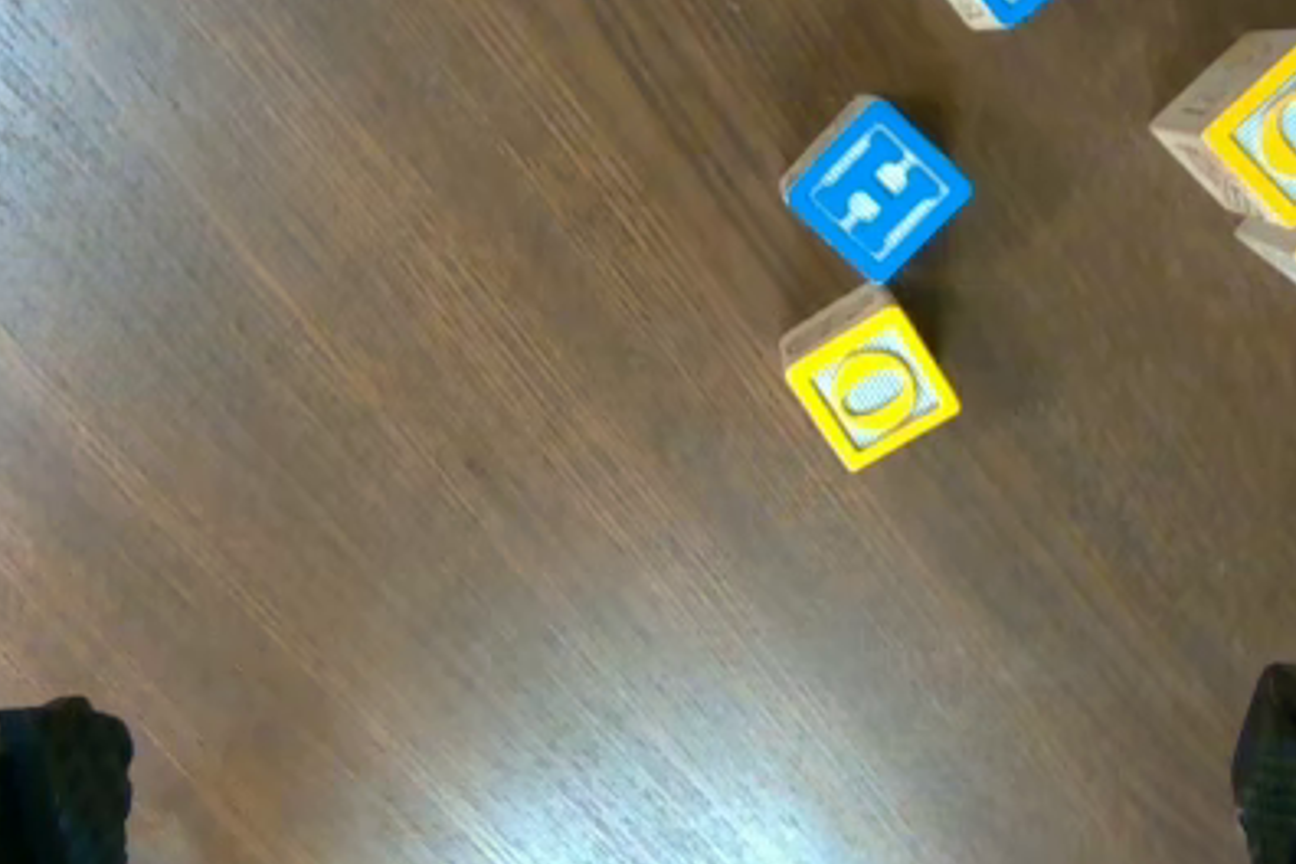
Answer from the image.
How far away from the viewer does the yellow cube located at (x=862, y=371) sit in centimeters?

24.5 cm

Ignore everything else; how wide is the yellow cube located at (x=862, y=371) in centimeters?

3.1 cm

